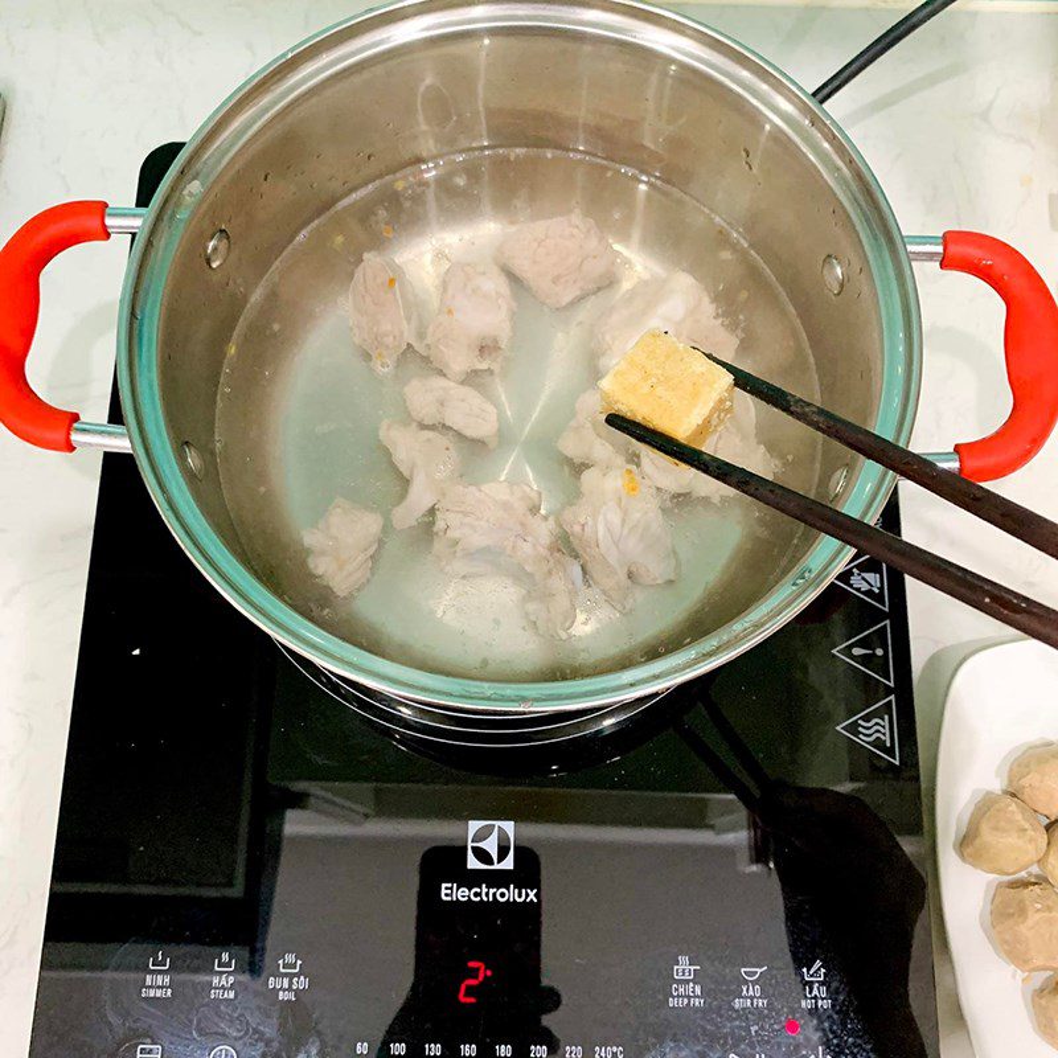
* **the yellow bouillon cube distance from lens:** 37.2cm
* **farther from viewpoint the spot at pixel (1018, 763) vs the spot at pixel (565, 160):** the spot at pixel (565, 160)
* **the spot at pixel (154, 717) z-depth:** 37.7cm
